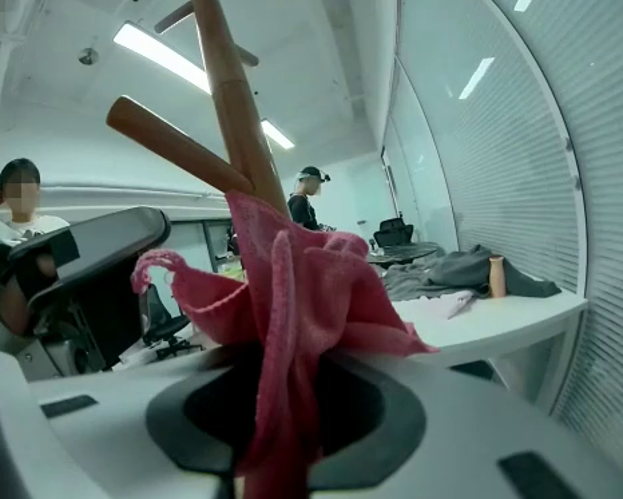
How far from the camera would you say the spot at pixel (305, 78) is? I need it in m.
2.26
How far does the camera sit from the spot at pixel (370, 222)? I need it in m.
3.89
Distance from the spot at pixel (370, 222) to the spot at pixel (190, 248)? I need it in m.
3.28
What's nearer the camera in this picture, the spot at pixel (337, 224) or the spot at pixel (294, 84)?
spot at pixel (294, 84)
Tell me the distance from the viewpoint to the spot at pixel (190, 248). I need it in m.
2.80
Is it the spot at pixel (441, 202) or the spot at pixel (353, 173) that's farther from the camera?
spot at pixel (353, 173)
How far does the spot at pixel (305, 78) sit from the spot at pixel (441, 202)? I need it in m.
2.42
